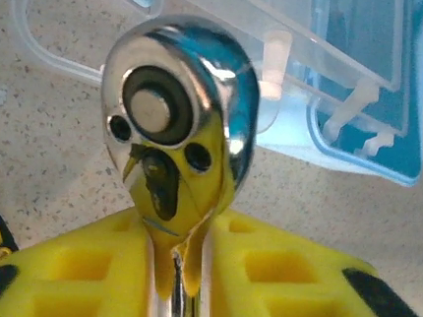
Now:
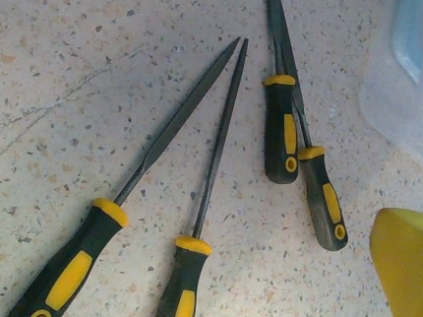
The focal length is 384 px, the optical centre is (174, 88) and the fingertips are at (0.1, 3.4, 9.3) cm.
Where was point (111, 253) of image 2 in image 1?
out of view
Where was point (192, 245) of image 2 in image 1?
out of view
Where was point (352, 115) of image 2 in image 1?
[41, 91]
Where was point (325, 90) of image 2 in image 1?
out of view
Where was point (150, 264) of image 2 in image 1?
out of view
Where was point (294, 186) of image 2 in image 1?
out of view
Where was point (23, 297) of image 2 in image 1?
out of view
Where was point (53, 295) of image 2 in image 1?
out of view
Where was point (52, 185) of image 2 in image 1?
out of view
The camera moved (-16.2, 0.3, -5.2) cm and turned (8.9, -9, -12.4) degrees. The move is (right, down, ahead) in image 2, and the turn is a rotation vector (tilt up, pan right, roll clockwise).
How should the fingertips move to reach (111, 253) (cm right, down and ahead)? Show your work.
Match in image 1: out of view, so can't triangulate
Depth by eye ≈ 17.1 cm
Right of the camera = (x - centre x) × depth / focal length = (111 - 174) × 17.1 / 384 = -2.8 cm
Down from the camera = (y - centre y) × depth / focal length = (253 - 88) × 17.1 / 384 = 7.3 cm
Offset = (right, down, depth) - fingertips = (-2.8, 7.3, 17.1) - (0.1, 3.4, 9.3) = (-2.9, 3.9, 7.8) cm
Between the fingers? no
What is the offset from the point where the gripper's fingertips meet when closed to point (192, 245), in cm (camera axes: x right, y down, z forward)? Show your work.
Match in image 1: out of view, so can't triangulate
Depth by eye ≈ 17.9 cm
Right of the camera = (x - centre x) × depth / focal length = (192 - 174) × 17.9 / 384 = 0.8 cm
Down from the camera = (y - centre y) × depth / focal length = (245 - 88) × 17.9 / 384 = 7.3 cm
Offset = (right, down, depth) - fingertips = (0.8, 7.3, 17.9) - (0.1, 3.4, 9.3) = (0.7, 3.9, 8.6) cm
Between the fingers? no
